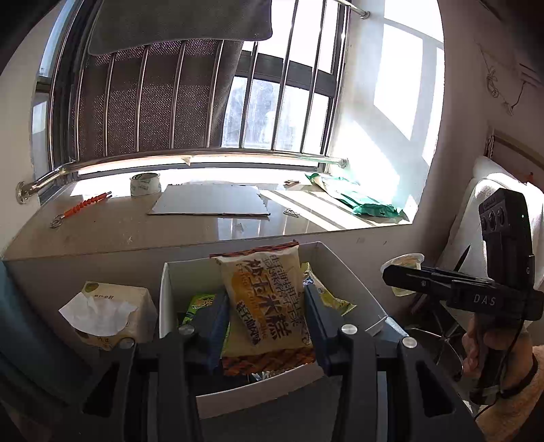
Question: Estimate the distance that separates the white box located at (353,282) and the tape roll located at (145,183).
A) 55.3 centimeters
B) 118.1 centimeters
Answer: A

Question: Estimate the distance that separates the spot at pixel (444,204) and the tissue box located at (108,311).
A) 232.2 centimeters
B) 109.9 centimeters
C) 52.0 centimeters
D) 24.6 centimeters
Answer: B

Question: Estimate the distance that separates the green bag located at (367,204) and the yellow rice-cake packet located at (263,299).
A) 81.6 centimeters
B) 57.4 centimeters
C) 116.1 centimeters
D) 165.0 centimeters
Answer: B

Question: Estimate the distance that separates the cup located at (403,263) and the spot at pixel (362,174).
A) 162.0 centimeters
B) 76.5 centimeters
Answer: B

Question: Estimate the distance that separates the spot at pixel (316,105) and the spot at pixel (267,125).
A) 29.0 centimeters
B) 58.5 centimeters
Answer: A

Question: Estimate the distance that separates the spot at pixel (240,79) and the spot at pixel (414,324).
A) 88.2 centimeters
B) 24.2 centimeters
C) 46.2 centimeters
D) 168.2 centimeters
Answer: D

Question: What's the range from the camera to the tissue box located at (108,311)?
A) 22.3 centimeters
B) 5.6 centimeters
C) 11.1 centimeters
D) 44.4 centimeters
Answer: A

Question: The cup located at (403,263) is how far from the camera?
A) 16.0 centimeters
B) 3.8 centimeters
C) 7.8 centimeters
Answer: A

